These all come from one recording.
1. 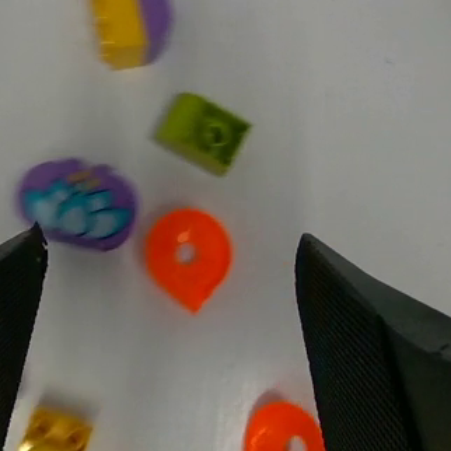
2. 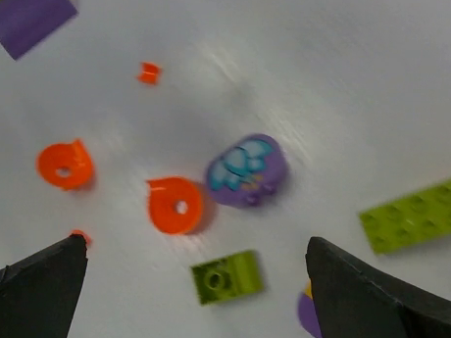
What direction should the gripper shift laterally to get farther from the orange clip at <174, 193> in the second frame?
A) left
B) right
B)
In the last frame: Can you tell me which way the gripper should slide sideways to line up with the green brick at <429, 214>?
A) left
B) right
B)
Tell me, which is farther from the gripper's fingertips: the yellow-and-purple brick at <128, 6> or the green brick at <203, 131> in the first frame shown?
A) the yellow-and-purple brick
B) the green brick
A)
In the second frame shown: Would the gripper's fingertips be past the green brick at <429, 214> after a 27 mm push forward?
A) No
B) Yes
A)
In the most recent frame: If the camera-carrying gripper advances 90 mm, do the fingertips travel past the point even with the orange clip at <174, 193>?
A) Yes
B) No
B)
